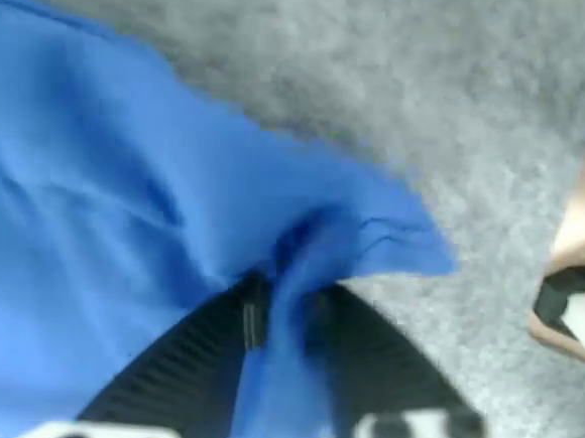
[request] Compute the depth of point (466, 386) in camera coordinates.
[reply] 155 mm
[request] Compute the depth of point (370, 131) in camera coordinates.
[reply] 105 mm
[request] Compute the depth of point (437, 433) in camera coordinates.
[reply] 75 mm
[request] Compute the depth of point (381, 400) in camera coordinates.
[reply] 85 mm
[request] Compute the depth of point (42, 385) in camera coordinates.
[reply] 130 mm
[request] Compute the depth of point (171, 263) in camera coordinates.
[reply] 114 mm
